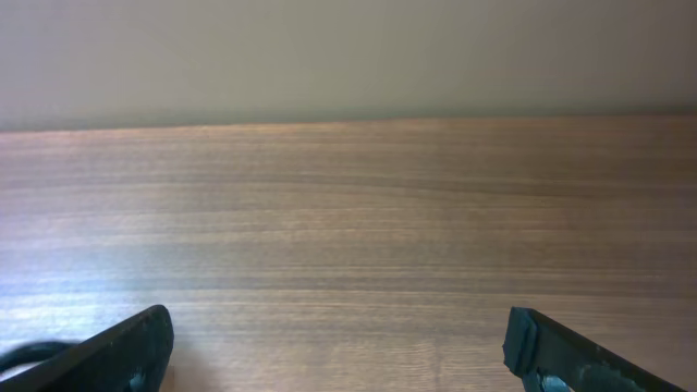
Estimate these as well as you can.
1. Please tell me the depth of the spot at [530, 209] as seen from the camera.
15.9 inches
2. The spot at [642, 215] farther than the spot at [679, 343] by?
3.0 inches
3. Find the distance between the spot at [625, 264] and the camera.
14.4 inches
4. Roughly how far is the spot at [234, 237] from the spot at [668, 70] in the actual scene?
22.7 inches
5. Quick one: the spot at [234, 237] nearer the lens than the spot at [668, 70]? True or false?
true
6. What is the depth value of the spot at [577, 159]?
17.5 inches
